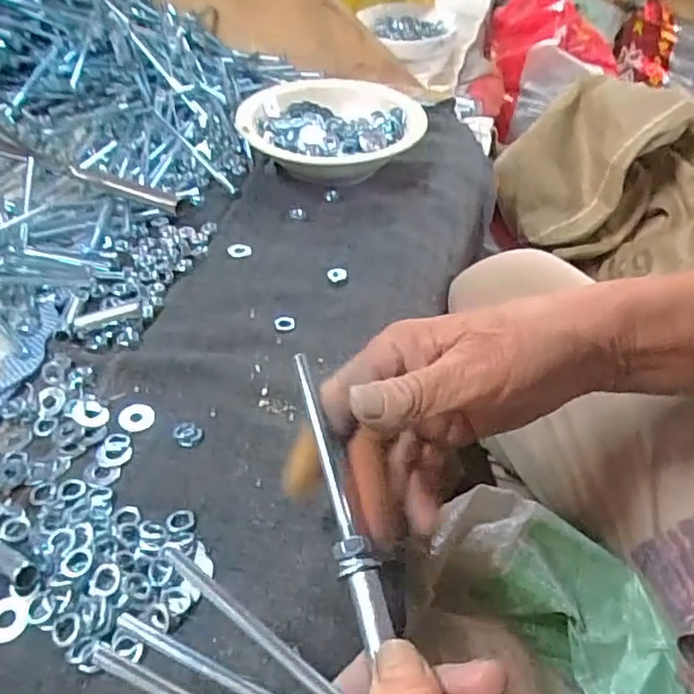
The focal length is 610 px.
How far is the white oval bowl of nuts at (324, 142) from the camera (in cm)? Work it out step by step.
Endpoints: (233, 125), (424, 135)
Real size ~ 18.1 cm
Apparent size = sqrt((424 - 233)**2 + (135 - 125)**2) = 191 px
Distance = focal length * real size / apparent size = 610 * 18.1 / 191 = 57.8 cm
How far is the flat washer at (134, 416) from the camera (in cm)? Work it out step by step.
Endpoints: (117, 418), (155, 418)
Real size ~ 2.1 cm
Apparent size = 155 - 117 = 38 px
Distance = focal length * real size / apparent size = 610 * 2.1 / 38 = 33.7 cm
